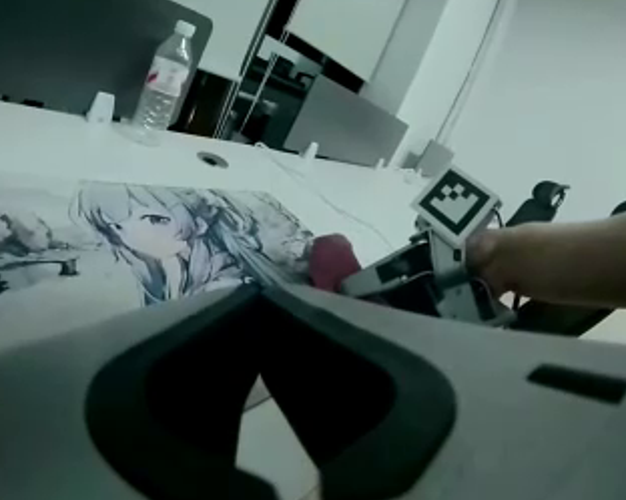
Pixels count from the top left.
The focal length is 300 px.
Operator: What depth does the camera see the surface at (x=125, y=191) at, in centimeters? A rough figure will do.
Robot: It's 33 centimeters away.
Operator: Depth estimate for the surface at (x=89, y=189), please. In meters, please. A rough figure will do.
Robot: Roughly 0.29 meters from the viewpoint.
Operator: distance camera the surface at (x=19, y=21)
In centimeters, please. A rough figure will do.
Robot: It's about 22 centimeters away.
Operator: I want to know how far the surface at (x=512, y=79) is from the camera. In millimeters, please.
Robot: Maybe 2005 millimeters.
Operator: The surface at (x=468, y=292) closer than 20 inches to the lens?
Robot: yes
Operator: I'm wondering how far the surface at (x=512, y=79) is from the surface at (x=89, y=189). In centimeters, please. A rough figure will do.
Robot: ~283 centimeters
